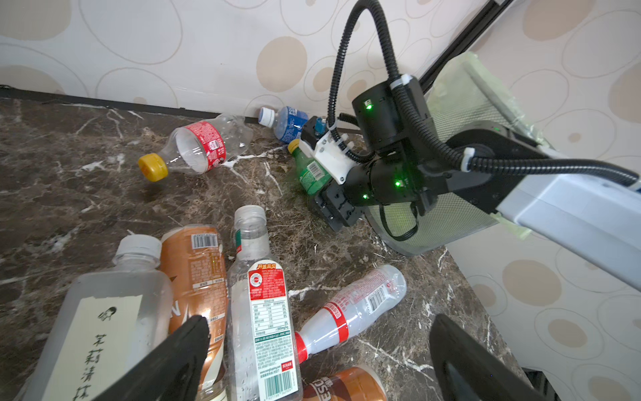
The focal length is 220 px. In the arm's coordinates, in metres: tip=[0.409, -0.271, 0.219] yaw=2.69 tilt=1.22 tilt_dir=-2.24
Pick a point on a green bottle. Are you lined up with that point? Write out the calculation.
Green bottle: pixel (312, 173)
Where the gripper would land if lowered vertically: (220, 368)
Offset right in the image ≈ 0.075 m
Offset up in the image ≈ 0.248 m
Image right, in the arm's axes = (cos(yaw), sin(yaw)) = (cos(2.69), sin(2.69)) = (-0.900, 0.436)
Image up, in the arm's axes = (-sin(yaw), cos(yaw)) = (-0.436, -0.900)
Move = offset right × image right + offset up × image up = 0.075 × (-0.900, 0.436) + 0.248 × (-0.436, -0.900) = (-0.176, -0.191) m
Target = tip + move = (0.409, -0.271) + (-0.176, -0.191) = (0.233, -0.462) m
Length of the move = √((-0.176)² + (-0.191)²) = 0.260 m
Lined up (within 0.02 m)? 0.260 ≥ 0.02, so no
